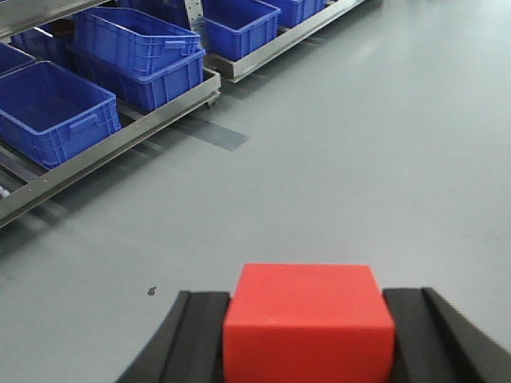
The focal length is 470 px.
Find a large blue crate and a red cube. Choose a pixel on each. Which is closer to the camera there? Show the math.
Large blue crate: pixel (55, 113), depth ≈ 186.9 cm
Red cube: pixel (309, 330), depth ≈ 9.8 cm
Compare the depths: 9.8 < 186.9
Closer to the camera: red cube
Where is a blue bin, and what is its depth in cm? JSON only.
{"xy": [256, 26], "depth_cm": 221.2}
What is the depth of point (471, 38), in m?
2.752
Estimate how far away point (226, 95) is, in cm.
244.1
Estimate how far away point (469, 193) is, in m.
1.698
